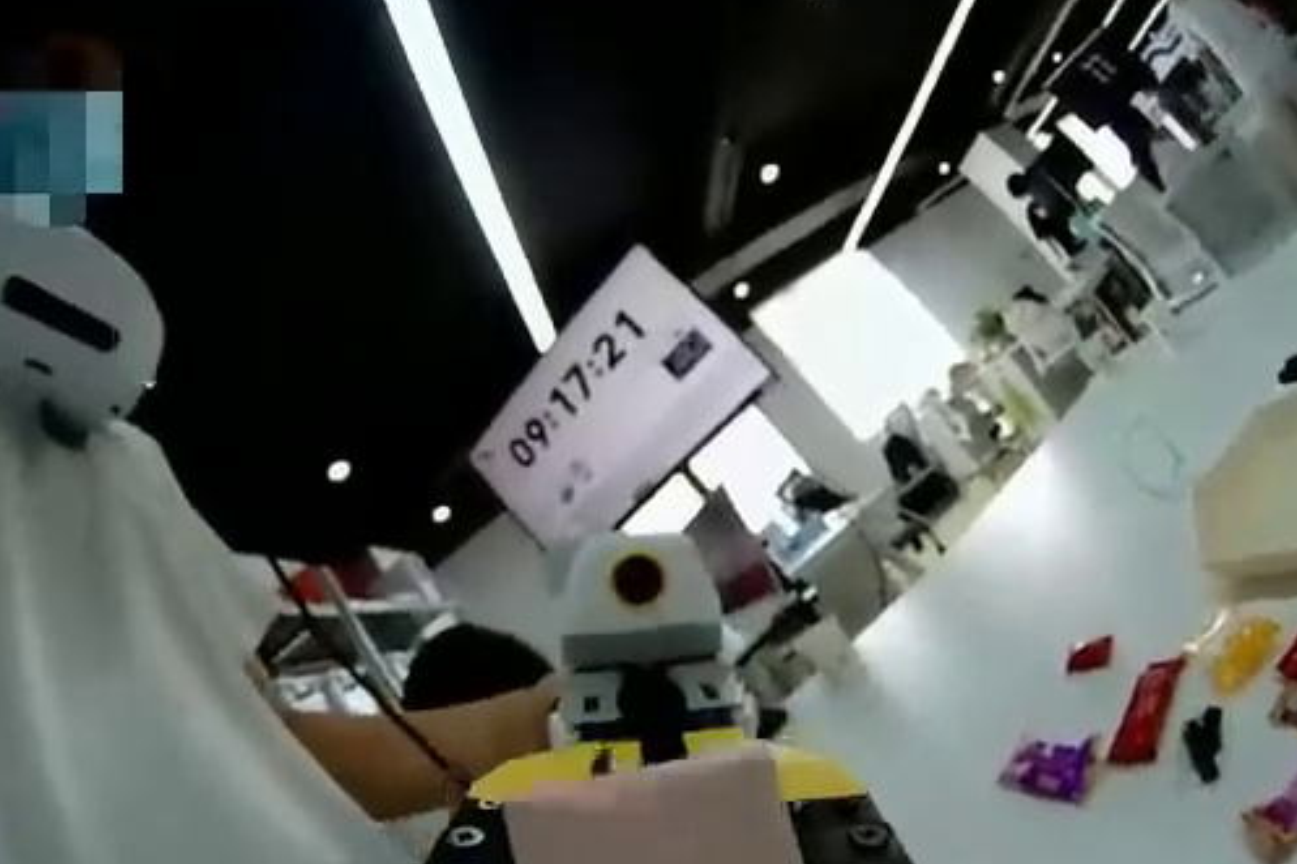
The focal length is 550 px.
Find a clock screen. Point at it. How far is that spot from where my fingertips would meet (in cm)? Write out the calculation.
Where the fingertips would meet: at (714, 711), depth ≈ 12.8 cm
Clock screen: at (617, 390), depth ≈ 101.1 cm
Ahead = object depth − fingertip depth = 101.1 − 12.8 = 88.3 cm
Right of the fingertips ≈ -10.6 cm
Down from the fingertips ≈ -23.3 cm
Total distance = √(ahead² + right² + down²) = √(88.3² + (-10.6)² + (-23.3)²) = 91.9 cm
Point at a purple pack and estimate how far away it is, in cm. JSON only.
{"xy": [1042, 766], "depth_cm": 25.4}
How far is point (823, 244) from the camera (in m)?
5.287
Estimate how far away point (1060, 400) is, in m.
3.226
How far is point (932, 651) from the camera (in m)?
0.581
